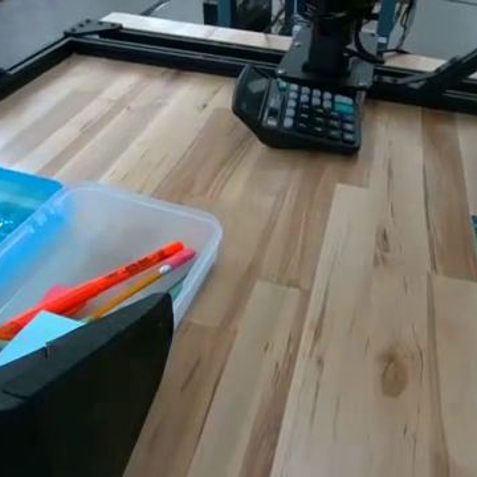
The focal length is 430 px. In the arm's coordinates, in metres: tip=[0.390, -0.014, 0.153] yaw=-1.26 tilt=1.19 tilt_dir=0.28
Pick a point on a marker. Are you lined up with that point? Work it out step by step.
Marker: pixel (93, 292)
Spot straight below the gripper: below the image
Gap right in the image ≈ -0.144 m
Gap up in the image ≈ 0.126 m
Image right, in the arm's axes = (cos(yaw), sin(yaw)) = (cos(-1.26), sin(-1.26)) = (0.306, -0.952)
Image up, in the arm's axes = (-sin(yaw), cos(yaw)) = (0.952, 0.306)
Move = gap right * image right + gap up * image up = -0.144 * (0.306, -0.952) + 0.126 * (0.952, 0.306) = (0.076, 0.176) m
Goal = tip + move = (0.390, -0.014) + (0.076, 0.176) = (0.466, 0.162) m
Length of the move = sqrt(0.076^2 + 0.176^2) = 0.192 m
Lined up (within 0.02 m)? 0.192 >= 0.02, so no
